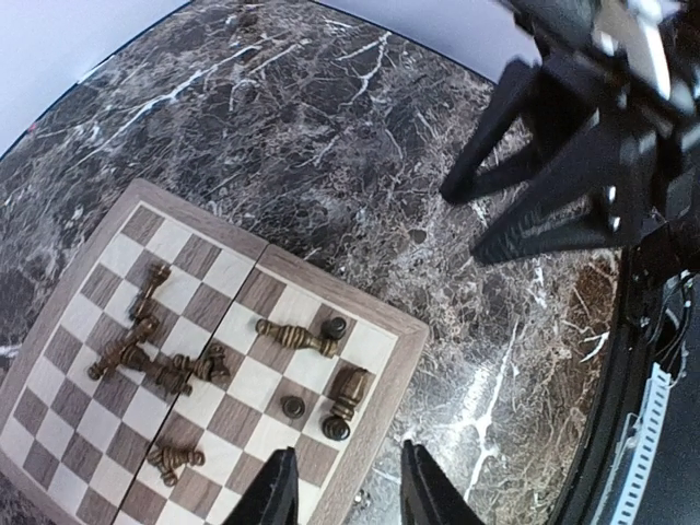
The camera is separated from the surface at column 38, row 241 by 28.6cm.
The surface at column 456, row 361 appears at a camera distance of 30.0cm.
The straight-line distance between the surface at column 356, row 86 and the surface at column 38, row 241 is 38.6cm.
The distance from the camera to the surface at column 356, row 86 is 40.9cm.
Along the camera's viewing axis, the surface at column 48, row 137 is 33.2cm out.
